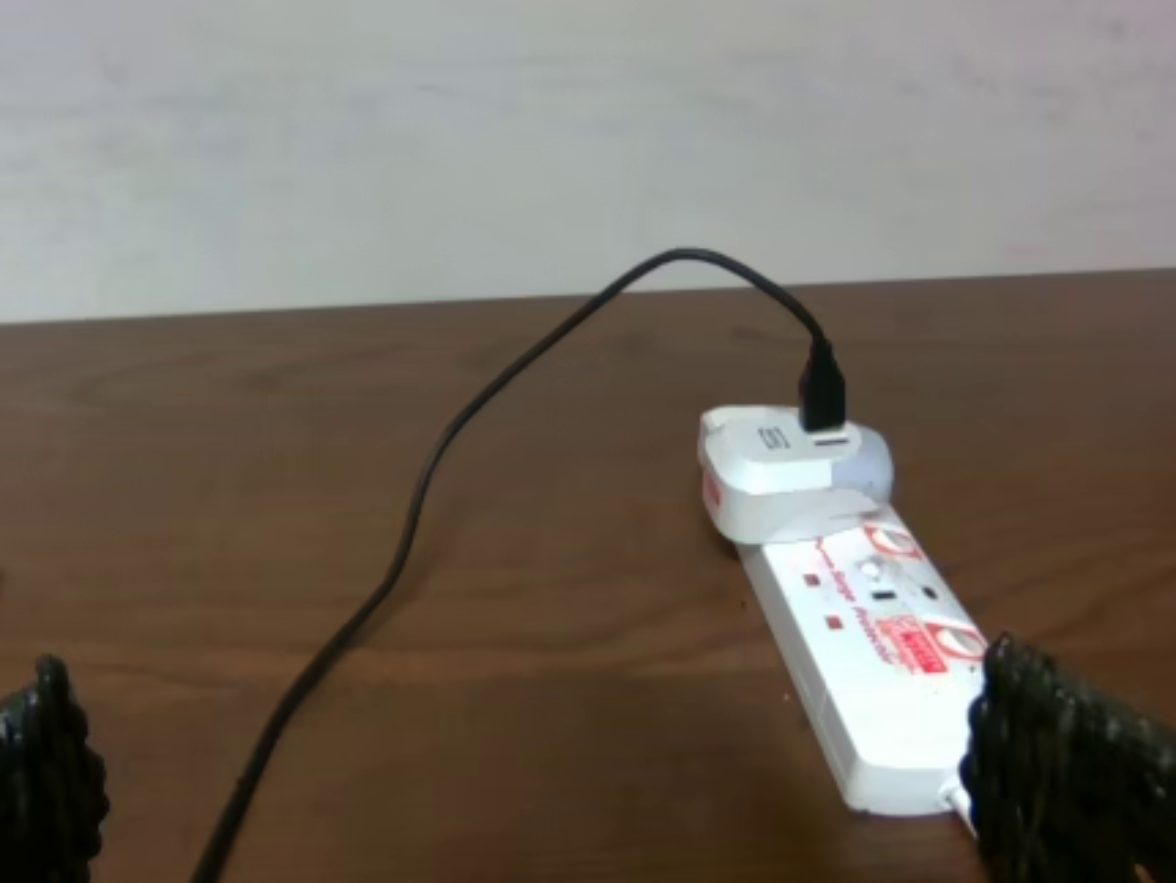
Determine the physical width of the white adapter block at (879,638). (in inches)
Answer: 2.5
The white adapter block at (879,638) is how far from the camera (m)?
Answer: 0.296
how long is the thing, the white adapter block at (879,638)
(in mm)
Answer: 105
